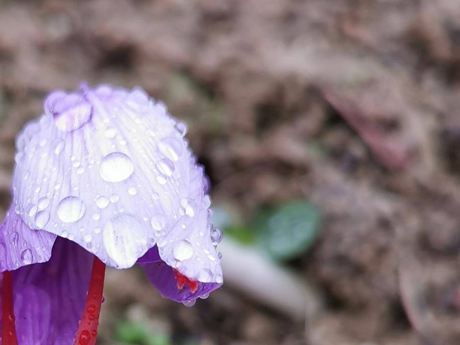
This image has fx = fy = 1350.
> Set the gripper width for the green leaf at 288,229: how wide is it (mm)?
10 mm.
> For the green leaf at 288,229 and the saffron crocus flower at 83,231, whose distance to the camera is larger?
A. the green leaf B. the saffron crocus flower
A.
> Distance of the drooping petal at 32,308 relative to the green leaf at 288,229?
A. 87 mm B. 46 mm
A.
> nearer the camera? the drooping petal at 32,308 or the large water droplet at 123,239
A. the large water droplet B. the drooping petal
A.
